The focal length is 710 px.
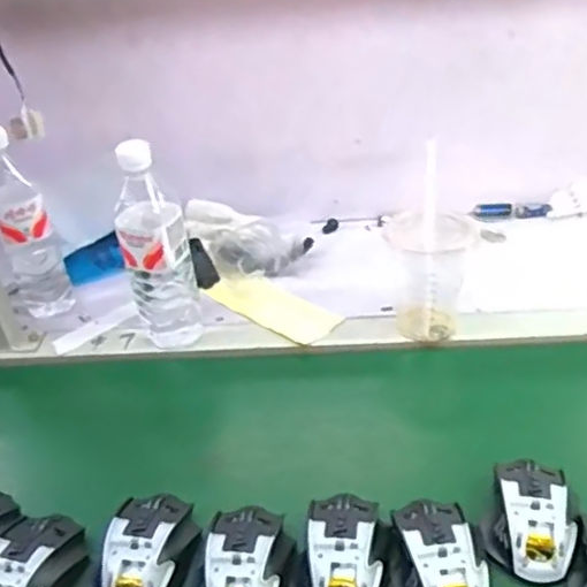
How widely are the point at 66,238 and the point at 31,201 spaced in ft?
0.499

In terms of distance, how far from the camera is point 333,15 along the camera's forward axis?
2.971 feet

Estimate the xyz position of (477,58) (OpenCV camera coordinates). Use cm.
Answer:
(22.7, -28.6, 92.0)

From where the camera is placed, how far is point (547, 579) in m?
0.526

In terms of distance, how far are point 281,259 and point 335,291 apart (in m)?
0.080

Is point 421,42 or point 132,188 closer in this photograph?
point 132,188

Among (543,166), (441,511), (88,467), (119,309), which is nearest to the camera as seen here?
(441,511)

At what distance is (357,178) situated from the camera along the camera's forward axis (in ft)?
3.311

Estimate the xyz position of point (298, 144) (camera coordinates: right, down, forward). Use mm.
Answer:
(7, -198, 990)

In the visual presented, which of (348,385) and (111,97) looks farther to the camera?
(111,97)

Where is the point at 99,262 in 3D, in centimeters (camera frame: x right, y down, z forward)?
(-26.8, -4.0, 98.8)

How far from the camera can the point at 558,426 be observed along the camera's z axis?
71.1 centimetres

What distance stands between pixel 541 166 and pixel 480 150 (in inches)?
3.44

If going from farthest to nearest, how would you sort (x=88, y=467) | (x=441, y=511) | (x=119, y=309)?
1. (x=119, y=309)
2. (x=88, y=467)
3. (x=441, y=511)

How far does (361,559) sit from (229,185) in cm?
62.7

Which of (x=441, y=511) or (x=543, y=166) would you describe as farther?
(x=543, y=166)

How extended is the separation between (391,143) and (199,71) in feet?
0.881

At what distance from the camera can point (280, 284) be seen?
2.980ft

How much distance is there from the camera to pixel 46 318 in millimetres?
907

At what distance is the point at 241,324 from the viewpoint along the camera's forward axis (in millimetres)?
851

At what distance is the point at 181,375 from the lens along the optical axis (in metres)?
0.745

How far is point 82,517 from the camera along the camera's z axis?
66.4 cm

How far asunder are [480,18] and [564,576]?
0.653 meters
